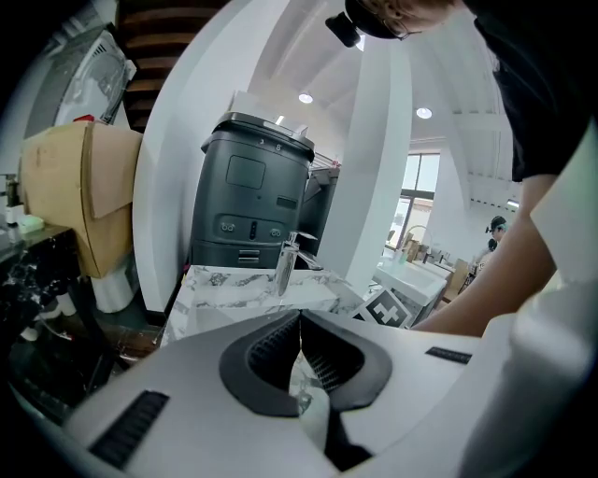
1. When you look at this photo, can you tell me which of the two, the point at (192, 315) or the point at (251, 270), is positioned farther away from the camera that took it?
the point at (251, 270)
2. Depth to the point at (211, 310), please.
24.6 cm
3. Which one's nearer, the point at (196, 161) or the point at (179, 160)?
the point at (179, 160)
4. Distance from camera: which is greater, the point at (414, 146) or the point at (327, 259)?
the point at (414, 146)
